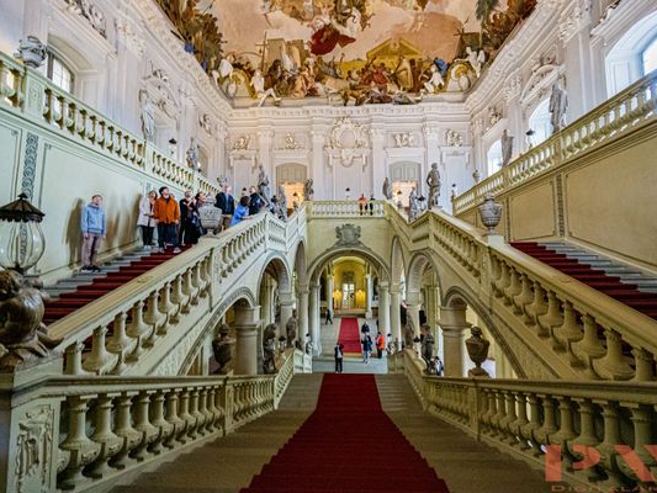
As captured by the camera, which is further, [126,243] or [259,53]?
[259,53]

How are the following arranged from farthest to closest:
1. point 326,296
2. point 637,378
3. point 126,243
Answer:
point 326,296
point 126,243
point 637,378

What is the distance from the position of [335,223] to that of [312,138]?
623 centimetres

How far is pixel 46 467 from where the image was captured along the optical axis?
2.07 meters

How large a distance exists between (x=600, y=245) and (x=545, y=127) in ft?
27.8

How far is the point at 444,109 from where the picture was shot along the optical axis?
2129 cm

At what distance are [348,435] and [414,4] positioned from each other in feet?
69.9

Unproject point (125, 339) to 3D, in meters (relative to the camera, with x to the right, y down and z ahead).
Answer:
(-1.86, 0.85, 3.90)

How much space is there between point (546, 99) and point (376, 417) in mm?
11919

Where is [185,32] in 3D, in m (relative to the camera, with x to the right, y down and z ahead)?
(-5.58, -8.36, 16.60)

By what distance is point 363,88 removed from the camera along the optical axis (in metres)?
21.8

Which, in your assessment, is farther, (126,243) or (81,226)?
(126,243)

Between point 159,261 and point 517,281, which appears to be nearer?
point 517,281

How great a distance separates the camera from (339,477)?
278cm

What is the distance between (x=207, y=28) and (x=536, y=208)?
16.2m

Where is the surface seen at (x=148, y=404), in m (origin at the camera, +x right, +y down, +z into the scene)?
(-1.40, 1.23, 3.31)

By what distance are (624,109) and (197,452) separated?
868cm

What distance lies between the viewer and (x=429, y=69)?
21.6 meters

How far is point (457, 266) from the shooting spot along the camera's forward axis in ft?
25.8

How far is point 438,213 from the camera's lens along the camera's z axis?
31.5ft

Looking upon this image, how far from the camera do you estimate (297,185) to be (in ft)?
72.4

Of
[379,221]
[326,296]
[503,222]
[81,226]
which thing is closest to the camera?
[81,226]

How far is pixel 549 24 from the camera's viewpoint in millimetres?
13554
